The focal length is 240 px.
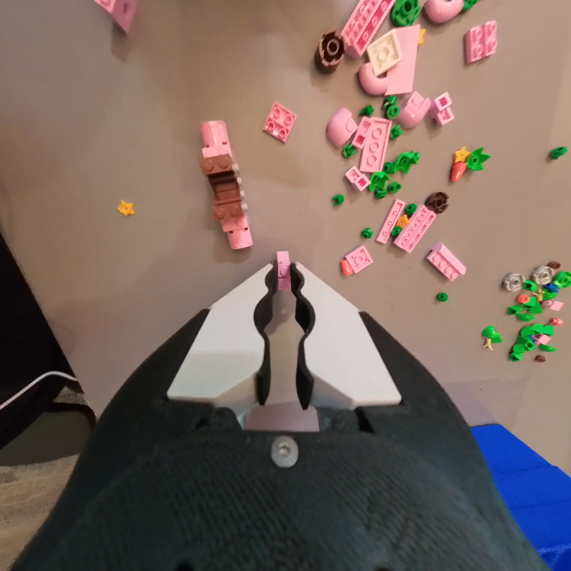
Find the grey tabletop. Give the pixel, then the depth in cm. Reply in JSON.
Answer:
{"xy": [154, 123], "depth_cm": 14.7}

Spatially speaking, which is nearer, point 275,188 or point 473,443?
point 473,443

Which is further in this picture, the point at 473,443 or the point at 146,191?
the point at 146,191

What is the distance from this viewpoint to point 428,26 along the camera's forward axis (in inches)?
5.69

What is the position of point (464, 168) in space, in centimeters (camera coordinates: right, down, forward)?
(12.7, -8.3, 17.0)

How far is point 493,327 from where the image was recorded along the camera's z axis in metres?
0.23

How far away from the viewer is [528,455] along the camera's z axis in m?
0.23

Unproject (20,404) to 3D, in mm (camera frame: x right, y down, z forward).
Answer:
(-201, 91, 182)

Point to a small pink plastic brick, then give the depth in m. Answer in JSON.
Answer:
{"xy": [283, 269], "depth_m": 0.155}

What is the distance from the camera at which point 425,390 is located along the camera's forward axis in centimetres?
6.6

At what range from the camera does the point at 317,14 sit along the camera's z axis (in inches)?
5.41

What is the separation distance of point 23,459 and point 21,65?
40.2 centimetres

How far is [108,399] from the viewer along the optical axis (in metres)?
0.21

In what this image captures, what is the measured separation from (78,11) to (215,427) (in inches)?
8.39

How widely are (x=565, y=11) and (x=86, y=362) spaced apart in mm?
412

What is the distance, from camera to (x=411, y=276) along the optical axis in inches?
7.89

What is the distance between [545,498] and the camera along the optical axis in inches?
7.66

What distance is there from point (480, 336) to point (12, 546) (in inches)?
91.46

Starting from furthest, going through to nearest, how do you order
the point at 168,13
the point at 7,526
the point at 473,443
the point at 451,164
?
the point at 7,526 > the point at 451,164 > the point at 168,13 > the point at 473,443
